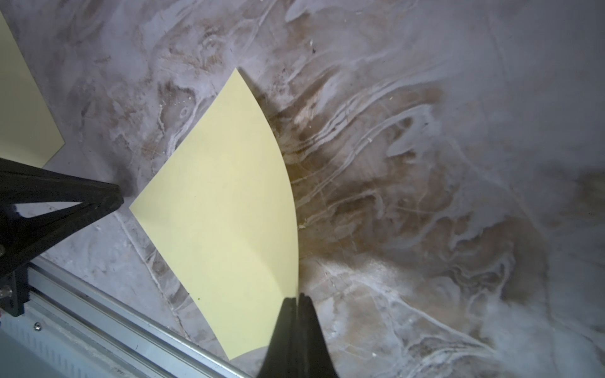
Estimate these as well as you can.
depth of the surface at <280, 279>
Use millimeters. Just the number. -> 147
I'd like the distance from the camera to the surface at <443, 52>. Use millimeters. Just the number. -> 106
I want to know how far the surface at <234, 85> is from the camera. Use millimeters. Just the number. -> 139
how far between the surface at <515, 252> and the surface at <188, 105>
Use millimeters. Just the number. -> 214
